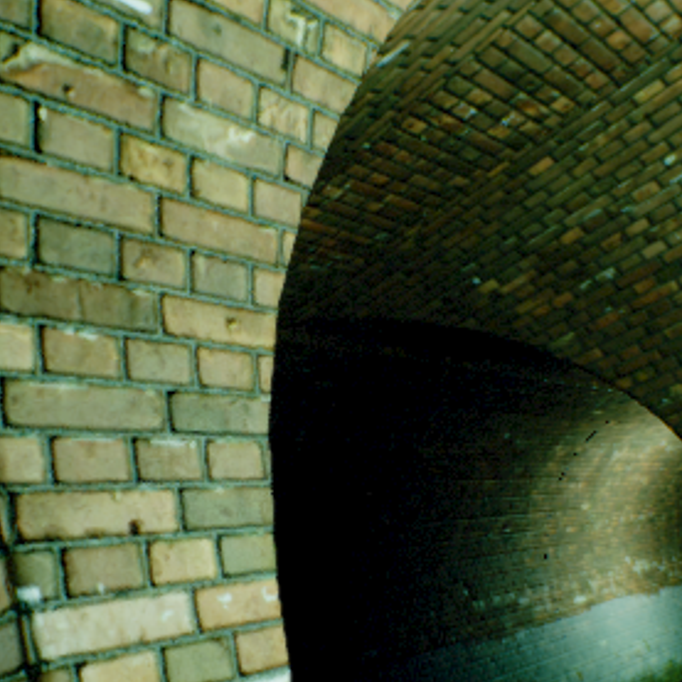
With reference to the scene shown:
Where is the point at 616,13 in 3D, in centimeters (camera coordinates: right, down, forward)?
(117, -134, 366)

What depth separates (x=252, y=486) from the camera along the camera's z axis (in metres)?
1.55

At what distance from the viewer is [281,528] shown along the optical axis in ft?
25.4

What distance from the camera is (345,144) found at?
12.8ft

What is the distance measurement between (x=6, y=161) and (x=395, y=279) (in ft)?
13.2

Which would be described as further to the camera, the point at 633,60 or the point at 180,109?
the point at 633,60

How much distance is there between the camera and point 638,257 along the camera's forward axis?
194 inches

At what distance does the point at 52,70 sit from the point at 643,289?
4313mm

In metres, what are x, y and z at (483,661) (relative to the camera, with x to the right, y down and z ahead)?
(1.86, 4.18, 9.67)

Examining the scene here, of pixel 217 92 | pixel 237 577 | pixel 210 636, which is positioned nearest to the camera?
pixel 210 636

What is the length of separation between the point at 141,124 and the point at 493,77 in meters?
2.62

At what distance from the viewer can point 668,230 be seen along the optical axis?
4.77m

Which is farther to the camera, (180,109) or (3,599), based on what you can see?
(180,109)

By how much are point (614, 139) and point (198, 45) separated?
10.7 feet

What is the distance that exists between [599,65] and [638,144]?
653 mm

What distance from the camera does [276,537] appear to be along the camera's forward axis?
25.3ft

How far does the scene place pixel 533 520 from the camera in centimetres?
1133

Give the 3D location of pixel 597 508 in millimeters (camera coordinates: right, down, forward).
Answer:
(4246, 2835, 12771)

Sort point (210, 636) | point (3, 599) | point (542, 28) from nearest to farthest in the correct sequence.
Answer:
point (3, 599) → point (210, 636) → point (542, 28)

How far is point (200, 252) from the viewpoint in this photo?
1.61 meters

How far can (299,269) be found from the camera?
195 inches

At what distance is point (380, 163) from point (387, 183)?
7.6 inches

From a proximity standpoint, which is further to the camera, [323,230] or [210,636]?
[323,230]
